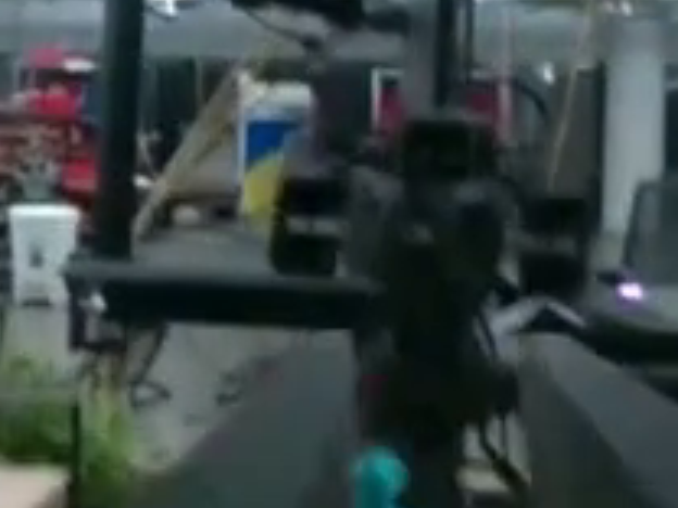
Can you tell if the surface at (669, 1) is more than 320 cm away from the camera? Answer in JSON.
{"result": true}
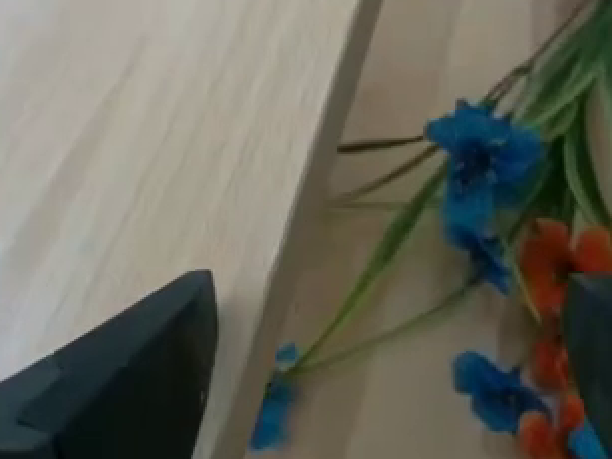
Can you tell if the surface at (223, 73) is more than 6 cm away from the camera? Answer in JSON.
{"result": true}
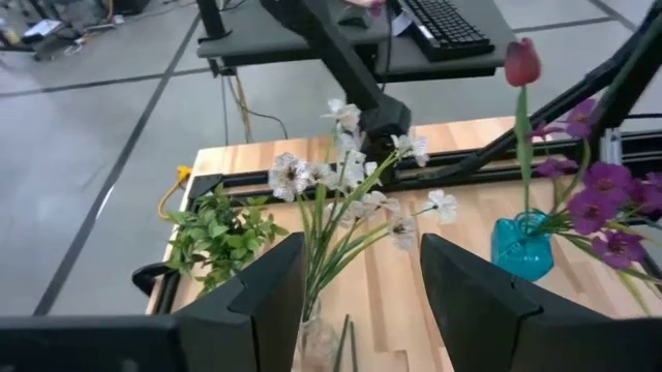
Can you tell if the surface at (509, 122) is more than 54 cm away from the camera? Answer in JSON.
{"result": true}
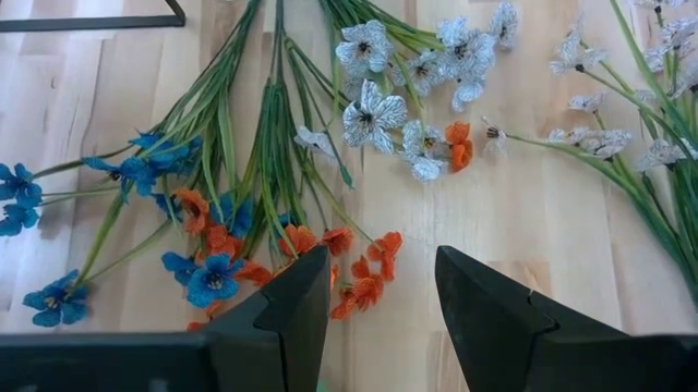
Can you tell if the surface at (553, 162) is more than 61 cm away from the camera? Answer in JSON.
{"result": false}
